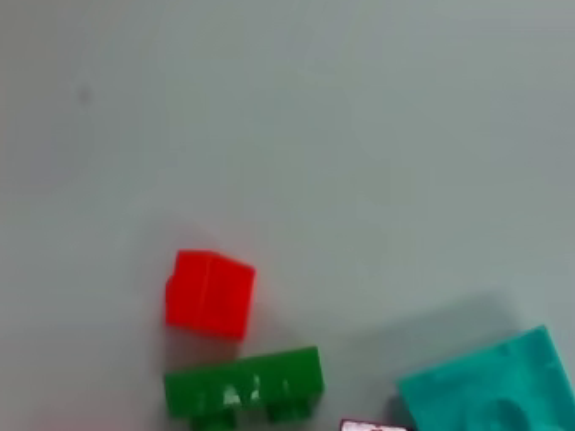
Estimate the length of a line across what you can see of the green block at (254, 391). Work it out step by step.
Actual size: about 3.1 cm
Opposite edges: (167, 407), (322, 380)
Size in the image = sqrt((322 - 167)^2 + (407 - 380)^2) = 157 px
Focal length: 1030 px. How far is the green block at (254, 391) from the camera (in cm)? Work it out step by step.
Distance from the camera = focal length * actual size / size in the image = 1030 * 3.1 / 157 = 20.3 cm
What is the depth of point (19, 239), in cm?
22.4
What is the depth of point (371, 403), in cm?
21.7
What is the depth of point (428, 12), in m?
0.231
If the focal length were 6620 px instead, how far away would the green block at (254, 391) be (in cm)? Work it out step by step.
Distance from the camera = focal length * actual size / size in the image = 6620 * 3.1 / 157 = 130.7 cm
